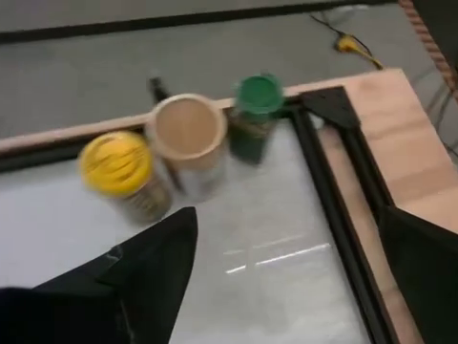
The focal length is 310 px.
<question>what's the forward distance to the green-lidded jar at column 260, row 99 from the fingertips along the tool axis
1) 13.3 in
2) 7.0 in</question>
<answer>2) 7.0 in</answer>
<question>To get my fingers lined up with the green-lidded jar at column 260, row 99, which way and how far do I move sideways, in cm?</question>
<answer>left 1.5 cm</answer>
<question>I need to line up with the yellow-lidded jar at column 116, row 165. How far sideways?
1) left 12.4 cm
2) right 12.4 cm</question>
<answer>1) left 12.4 cm</answer>
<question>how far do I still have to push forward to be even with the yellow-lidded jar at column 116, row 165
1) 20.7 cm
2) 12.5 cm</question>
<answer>2) 12.5 cm</answer>
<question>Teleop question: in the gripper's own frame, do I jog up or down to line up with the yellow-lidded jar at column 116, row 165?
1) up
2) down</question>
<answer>2) down</answer>
